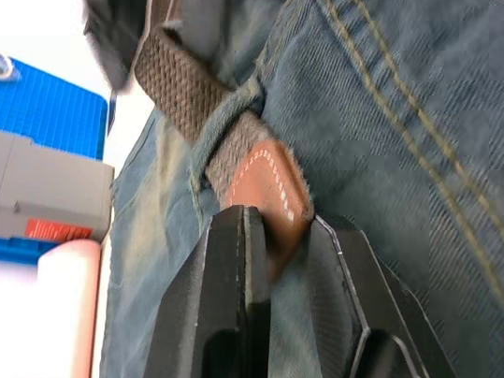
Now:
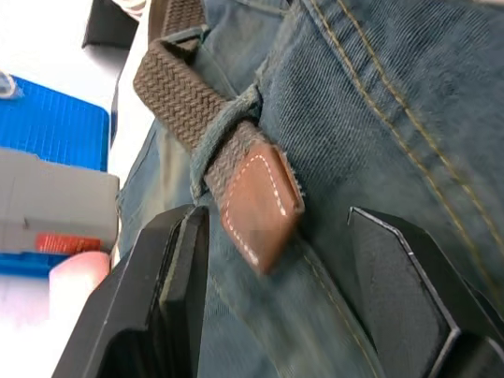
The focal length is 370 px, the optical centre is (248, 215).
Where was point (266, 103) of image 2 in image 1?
[270, 96]
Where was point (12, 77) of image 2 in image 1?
[10, 58]
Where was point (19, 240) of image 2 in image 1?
[8, 225]
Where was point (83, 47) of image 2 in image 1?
[85, 33]
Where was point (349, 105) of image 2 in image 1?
[357, 103]
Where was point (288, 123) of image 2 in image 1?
[292, 120]
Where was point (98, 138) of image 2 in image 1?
[95, 126]
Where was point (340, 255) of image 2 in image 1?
hidden
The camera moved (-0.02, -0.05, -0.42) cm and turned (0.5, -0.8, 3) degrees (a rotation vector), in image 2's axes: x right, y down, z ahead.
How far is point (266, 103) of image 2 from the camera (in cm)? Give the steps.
In image 1: (270, 96)
Lens distortion: small
Without the rotation = (270, 96) rotated by (-0.5, 0.8, -3) degrees = (269, 98)
Parallax in y = 98 − 103 = -5 px, too small to triangulate
Depth ≈ 11.9 cm
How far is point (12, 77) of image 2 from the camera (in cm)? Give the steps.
In image 1: (10, 58)
Lens distortion: small
Without the rotation = (10, 58) rotated by (-0.5, 0.8, -3) degrees = (10, 76)
Parallax in x = 10 − 12 = -2 px, too small to triangulate
Depth ≈ 60.8 cm
